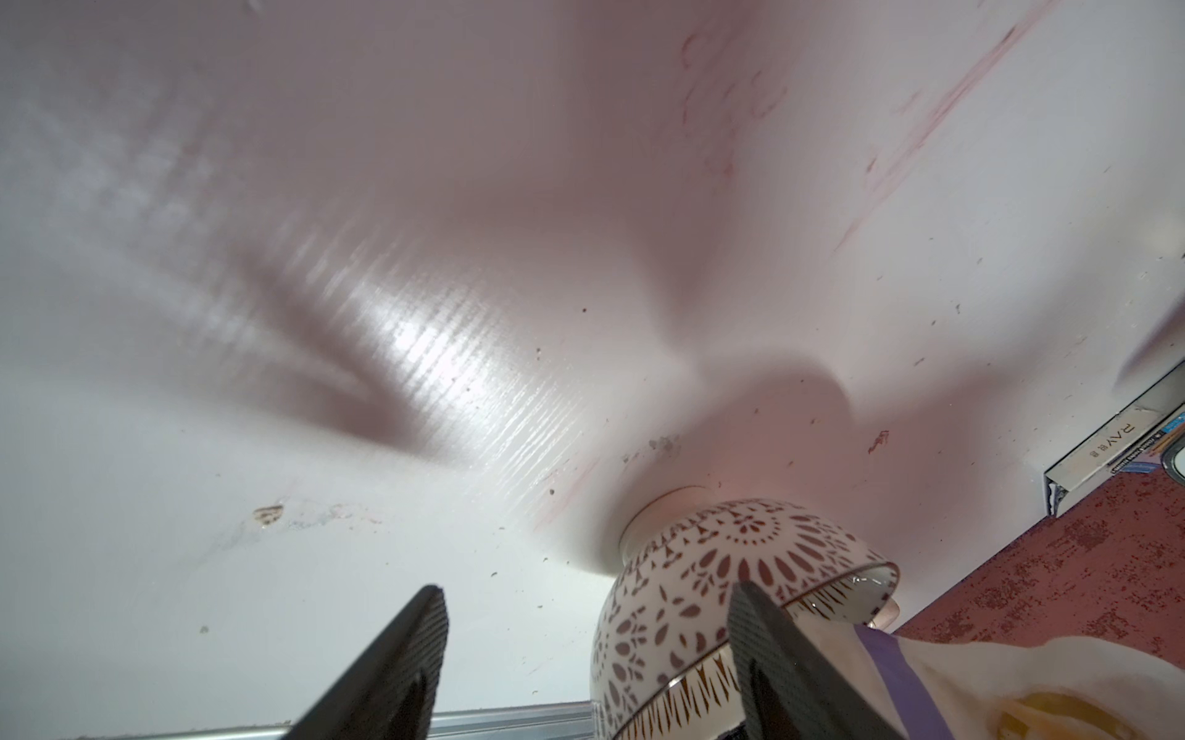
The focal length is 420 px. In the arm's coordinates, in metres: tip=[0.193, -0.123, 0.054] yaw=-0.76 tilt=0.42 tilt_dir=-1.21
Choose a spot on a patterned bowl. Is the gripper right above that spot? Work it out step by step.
Patterned bowl: pixel (664, 674)
Spot straight below the gripper: (534, 456)
Error right in the picture ≈ 0.016 m
Error up in the picture ≈ -0.025 m
Picture right, in the arm's axes = (cos(yaw), sin(yaw)) = (cos(-0.76), sin(-0.76)) = (0.725, -0.689)
Picture up, in the arm's axes = (-sin(yaw), cos(yaw)) = (0.689, 0.725)
Move = error right × picture right + error up × picture up = 0.016 × (0.725, -0.689) + (-0.025) × (0.689, 0.725) = (-0.006, -0.029) m
New position = tip + move = (0.193, -0.123) + (-0.006, -0.029) = (0.187, -0.152) m
Length of the move = √((-0.006)² + (-0.029)²) = 0.030 m
Lined up (within 0.02 m)? 0.030 ≥ 0.02, so no
